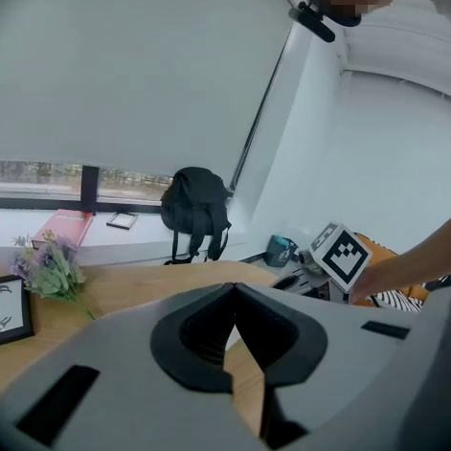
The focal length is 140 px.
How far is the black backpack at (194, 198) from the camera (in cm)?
72.6
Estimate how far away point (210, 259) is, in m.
0.861
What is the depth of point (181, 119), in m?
0.615
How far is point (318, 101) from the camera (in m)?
0.977
